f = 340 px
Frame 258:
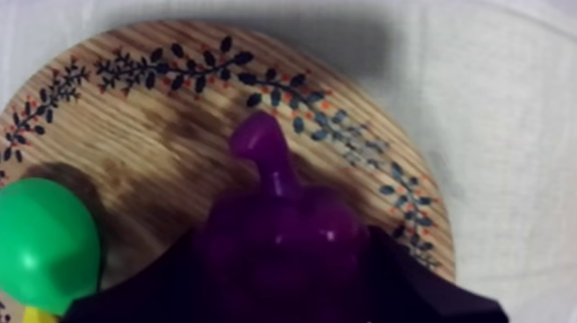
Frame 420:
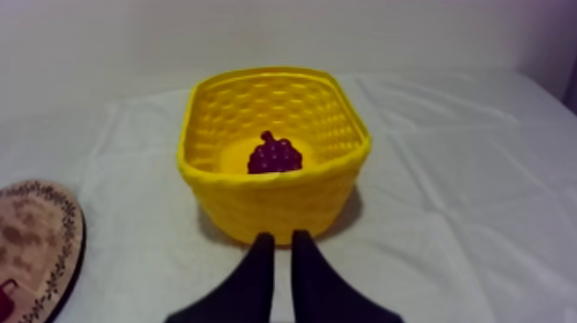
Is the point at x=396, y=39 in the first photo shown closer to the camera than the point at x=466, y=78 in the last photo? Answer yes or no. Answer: Yes
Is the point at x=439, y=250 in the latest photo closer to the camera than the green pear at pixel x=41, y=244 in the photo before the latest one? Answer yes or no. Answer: No
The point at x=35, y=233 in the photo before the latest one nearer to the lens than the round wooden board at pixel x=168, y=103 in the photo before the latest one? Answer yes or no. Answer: Yes
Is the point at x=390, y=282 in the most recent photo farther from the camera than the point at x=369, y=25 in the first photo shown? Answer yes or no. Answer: Yes
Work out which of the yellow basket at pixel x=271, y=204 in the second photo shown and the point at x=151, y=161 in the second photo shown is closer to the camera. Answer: The yellow basket at pixel x=271, y=204 in the second photo shown
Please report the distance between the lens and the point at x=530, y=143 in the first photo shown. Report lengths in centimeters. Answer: 16.8 centimeters
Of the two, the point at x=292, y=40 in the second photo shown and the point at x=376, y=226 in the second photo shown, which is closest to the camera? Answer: The point at x=376, y=226 in the second photo shown
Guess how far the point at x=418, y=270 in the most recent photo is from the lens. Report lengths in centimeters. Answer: 31.4 centimeters
